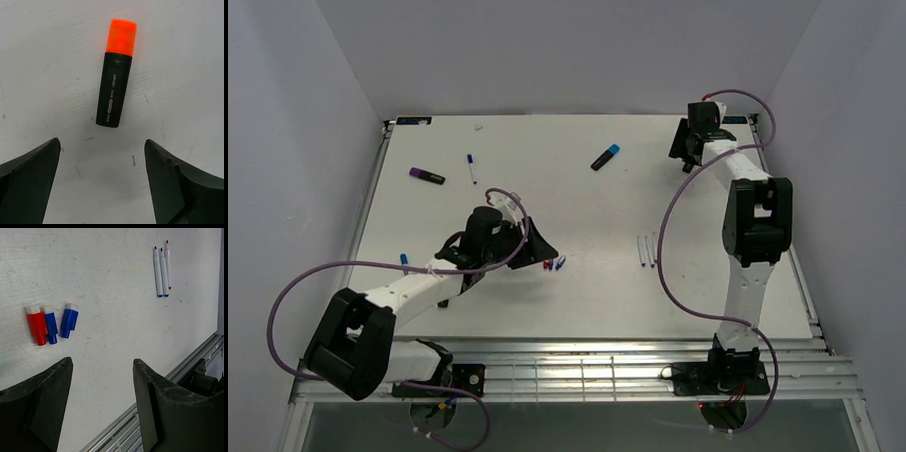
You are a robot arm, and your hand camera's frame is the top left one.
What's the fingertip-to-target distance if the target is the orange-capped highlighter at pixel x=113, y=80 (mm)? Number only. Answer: 72
